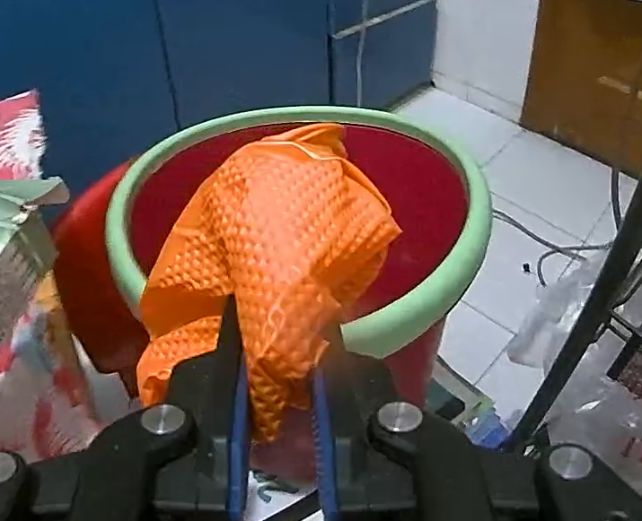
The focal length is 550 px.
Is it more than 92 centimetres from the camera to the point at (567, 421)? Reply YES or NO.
NO
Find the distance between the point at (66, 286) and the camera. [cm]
Somewhere near 42.3 centimetres.
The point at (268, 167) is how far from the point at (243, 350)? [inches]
Close to 1.6 inches.
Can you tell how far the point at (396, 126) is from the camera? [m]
Its depth is about 0.414 metres.
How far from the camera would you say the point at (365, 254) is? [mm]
The depth is 118 millimetres.
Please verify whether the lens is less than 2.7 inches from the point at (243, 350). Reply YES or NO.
NO
